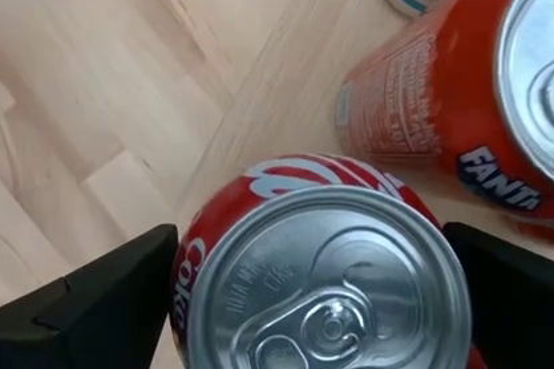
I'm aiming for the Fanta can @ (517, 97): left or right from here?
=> Right
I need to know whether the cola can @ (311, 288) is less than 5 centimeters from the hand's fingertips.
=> Yes
